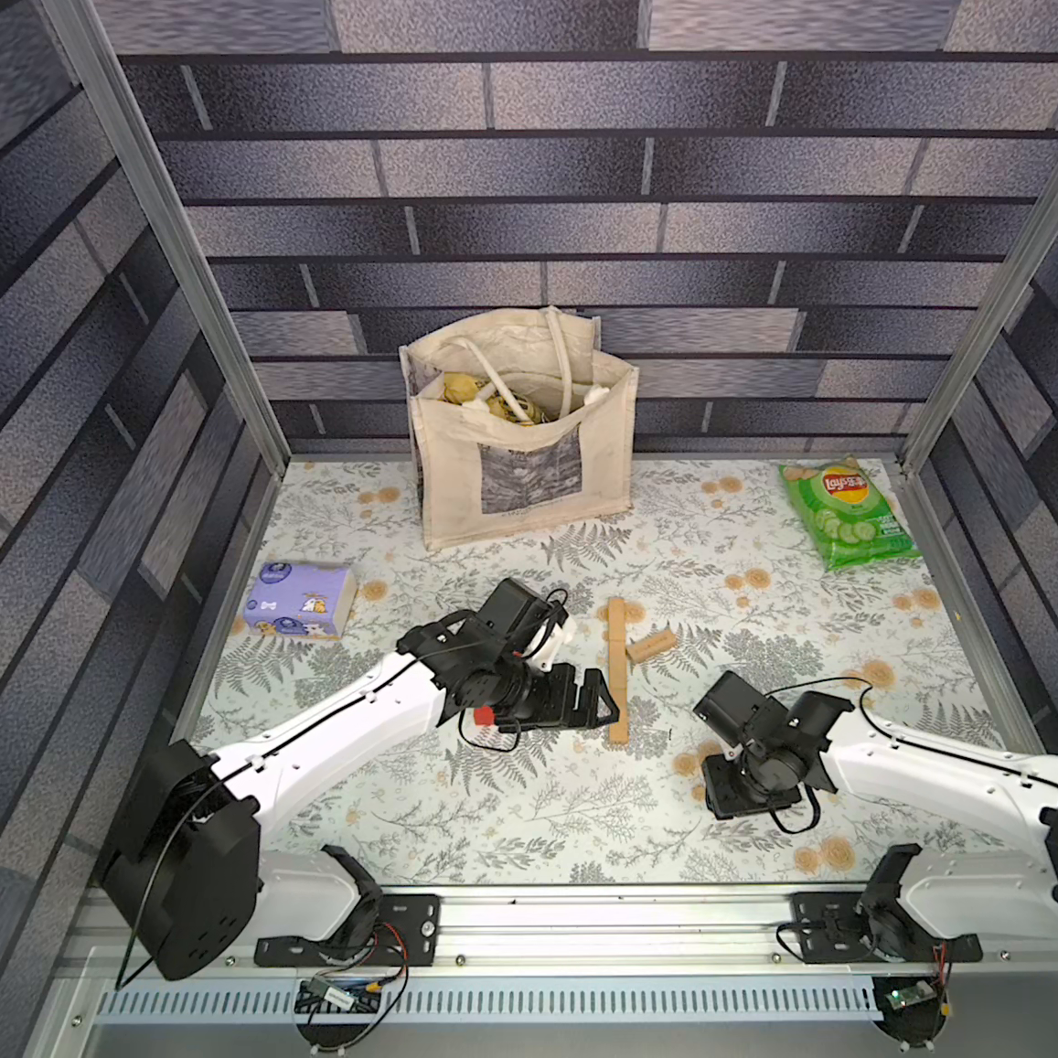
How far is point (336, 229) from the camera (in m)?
0.938
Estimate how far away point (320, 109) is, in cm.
82.1
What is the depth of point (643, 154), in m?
0.872
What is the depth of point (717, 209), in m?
0.935
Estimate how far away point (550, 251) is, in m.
0.971
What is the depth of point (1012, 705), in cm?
98.3
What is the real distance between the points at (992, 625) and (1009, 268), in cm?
54.3
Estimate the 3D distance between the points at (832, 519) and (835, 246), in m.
0.413
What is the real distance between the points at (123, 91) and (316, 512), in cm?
62.8
